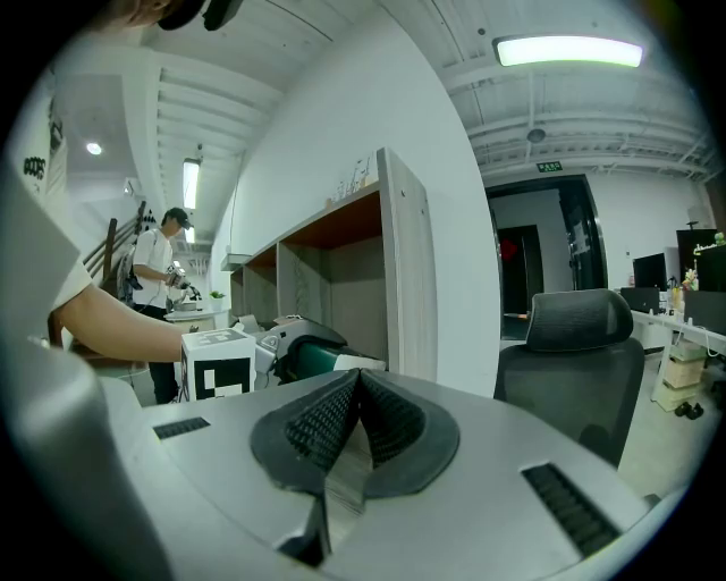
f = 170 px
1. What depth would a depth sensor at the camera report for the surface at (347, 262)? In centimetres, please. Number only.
38.4
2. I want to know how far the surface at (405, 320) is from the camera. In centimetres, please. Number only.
16.8
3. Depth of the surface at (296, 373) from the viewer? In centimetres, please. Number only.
21.8
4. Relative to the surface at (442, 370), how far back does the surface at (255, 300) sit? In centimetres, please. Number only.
29.6
